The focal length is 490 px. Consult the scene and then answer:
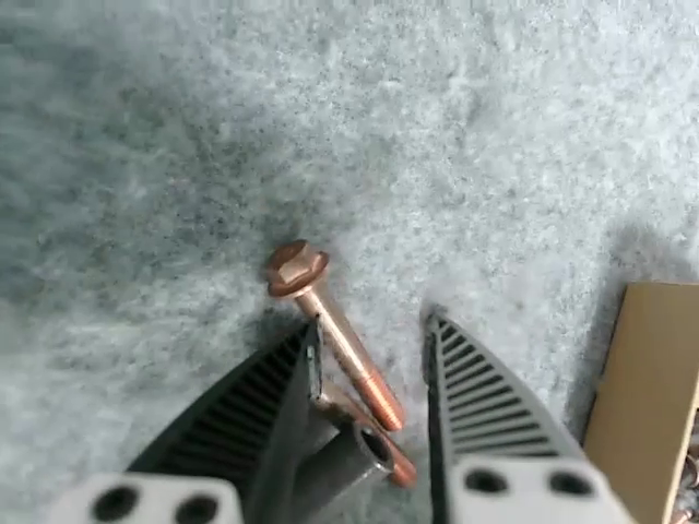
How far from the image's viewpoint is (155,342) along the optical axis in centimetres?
13.3

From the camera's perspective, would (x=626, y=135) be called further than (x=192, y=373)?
Yes

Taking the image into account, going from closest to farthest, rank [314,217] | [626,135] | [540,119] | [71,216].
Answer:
[71,216] → [314,217] → [540,119] → [626,135]

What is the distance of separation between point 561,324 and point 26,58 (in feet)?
0.668

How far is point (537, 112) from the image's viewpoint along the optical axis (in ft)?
0.645

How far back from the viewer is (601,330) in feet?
0.723

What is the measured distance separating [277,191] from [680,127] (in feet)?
0.700

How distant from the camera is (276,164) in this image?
14.7cm

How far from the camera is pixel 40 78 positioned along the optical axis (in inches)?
4.66

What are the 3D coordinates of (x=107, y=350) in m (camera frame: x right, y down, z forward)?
(-0.062, 0.022, 0.128)

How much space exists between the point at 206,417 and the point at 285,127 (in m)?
0.089

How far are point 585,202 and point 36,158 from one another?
20.0 centimetres

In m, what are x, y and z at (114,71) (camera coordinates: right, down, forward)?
(-0.059, -0.049, 0.126)

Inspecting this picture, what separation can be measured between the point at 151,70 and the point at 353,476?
12.3cm

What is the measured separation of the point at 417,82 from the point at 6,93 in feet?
0.391

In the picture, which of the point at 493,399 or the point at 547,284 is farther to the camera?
the point at 547,284

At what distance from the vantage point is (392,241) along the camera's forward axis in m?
0.167

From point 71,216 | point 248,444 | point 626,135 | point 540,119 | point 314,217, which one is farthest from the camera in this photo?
point 626,135

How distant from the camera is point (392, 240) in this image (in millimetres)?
167

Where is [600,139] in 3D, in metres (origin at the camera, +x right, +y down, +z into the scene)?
(0.109, -0.054, 0.215)

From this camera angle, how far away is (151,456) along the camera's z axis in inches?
3.22

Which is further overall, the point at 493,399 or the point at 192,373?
the point at 192,373

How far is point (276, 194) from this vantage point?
0.483 ft
